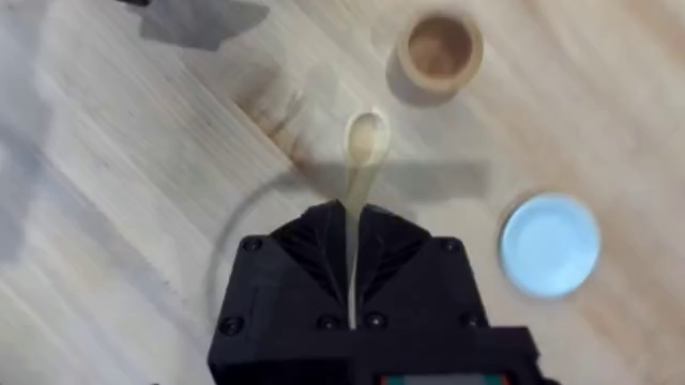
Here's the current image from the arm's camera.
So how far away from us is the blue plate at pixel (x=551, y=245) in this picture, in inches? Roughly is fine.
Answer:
13 inches
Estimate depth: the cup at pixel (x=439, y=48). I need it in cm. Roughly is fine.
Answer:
29 centimeters
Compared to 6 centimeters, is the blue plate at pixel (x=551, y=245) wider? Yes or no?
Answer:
yes
